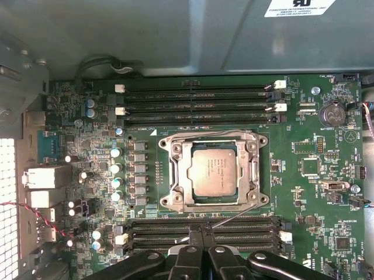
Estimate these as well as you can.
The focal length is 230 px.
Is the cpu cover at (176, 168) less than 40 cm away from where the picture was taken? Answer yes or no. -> yes
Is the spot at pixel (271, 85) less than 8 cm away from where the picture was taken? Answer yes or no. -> no
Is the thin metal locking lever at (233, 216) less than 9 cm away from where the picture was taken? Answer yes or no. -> no
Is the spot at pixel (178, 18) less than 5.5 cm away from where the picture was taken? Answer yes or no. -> no
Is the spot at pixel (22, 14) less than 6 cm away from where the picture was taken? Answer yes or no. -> no
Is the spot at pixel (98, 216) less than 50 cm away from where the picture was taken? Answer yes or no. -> yes
